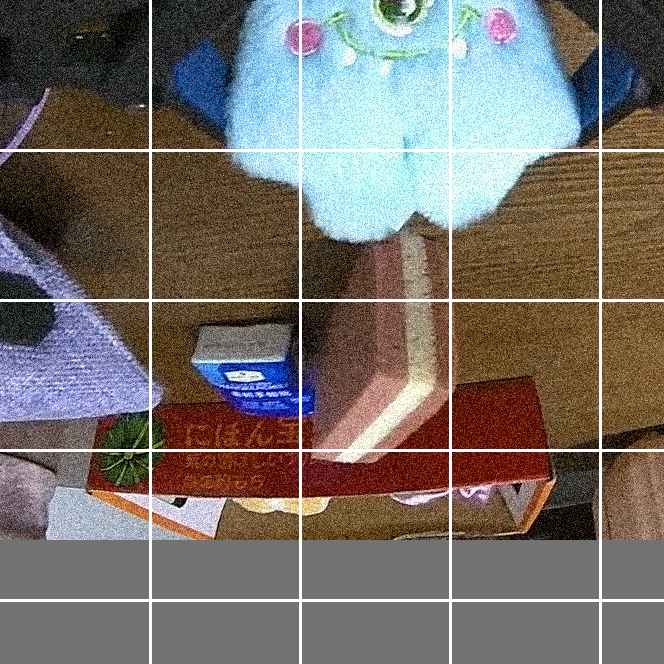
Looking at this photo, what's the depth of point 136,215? 22.5 centimetres
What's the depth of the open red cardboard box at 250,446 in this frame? 35.1 centimetres
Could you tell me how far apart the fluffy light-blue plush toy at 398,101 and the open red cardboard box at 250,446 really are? 28.5 centimetres
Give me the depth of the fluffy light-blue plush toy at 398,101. 12.1 centimetres
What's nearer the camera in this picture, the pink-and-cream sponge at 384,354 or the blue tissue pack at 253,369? The pink-and-cream sponge
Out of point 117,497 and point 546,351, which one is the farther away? Point 117,497
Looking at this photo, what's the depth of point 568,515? 407.6 centimetres
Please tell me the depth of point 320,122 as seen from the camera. 12.4 centimetres
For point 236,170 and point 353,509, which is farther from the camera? Point 353,509
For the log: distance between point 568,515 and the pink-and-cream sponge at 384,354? 481.3 centimetres
